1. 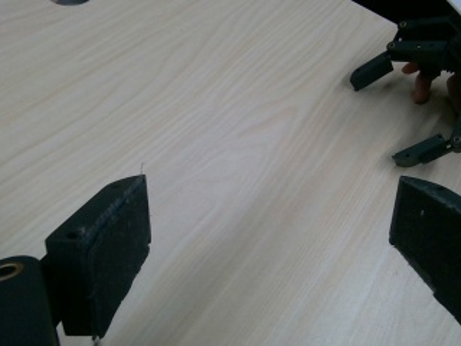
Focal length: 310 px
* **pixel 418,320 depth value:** 20.7 cm.
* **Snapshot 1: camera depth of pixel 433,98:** 32.0 cm.
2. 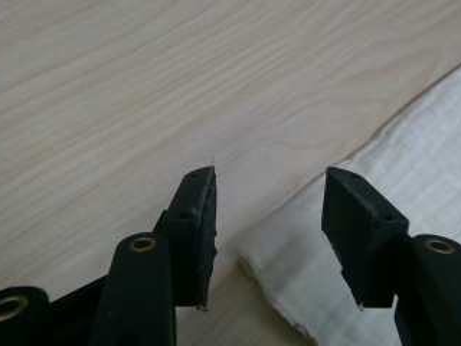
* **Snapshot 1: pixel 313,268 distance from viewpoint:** 21.9 cm.
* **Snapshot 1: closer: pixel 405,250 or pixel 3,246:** Pixel 405,250.
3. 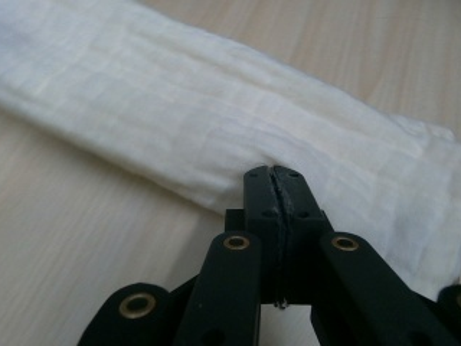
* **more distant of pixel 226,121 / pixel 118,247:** Pixel 226,121.
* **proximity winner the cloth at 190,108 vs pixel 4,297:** Pixel 4,297.
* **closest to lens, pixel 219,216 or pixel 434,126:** Pixel 219,216.
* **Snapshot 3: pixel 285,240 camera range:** 7.6 cm.
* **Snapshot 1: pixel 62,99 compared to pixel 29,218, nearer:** Pixel 29,218.
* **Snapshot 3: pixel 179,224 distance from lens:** 11.3 cm.
